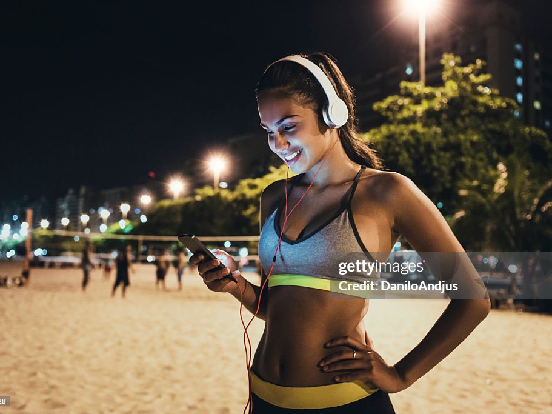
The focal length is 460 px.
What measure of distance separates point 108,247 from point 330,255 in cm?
7611

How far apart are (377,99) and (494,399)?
7049cm

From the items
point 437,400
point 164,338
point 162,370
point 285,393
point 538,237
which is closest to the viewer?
point 285,393

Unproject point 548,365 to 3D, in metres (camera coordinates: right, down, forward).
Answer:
(4.25, 2.48, 7.29)

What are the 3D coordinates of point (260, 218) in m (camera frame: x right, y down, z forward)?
(-0.06, 0.05, 1.86)

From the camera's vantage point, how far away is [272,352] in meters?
1.37

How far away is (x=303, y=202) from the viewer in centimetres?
151

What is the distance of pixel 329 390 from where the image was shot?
1279 mm

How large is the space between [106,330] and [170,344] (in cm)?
194

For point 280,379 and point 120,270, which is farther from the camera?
point 120,270

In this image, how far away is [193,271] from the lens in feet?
121

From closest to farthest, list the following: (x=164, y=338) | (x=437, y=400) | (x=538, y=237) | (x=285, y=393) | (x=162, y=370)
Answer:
(x=285, y=393) → (x=437, y=400) → (x=162, y=370) → (x=164, y=338) → (x=538, y=237)

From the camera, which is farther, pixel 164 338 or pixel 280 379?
pixel 164 338

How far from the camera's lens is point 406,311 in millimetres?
14078

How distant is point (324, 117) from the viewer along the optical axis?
1.42 m

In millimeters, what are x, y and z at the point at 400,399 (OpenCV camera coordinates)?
(1447, 2229, 5382)

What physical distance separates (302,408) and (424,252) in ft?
1.84

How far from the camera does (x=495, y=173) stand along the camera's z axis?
16826 millimetres

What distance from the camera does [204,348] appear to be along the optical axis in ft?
25.8

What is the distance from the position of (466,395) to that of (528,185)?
39.1 ft

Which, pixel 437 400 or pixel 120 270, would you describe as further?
pixel 120 270

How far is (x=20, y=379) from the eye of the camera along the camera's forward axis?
5.71 metres

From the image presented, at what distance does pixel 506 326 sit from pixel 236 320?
6.57 m
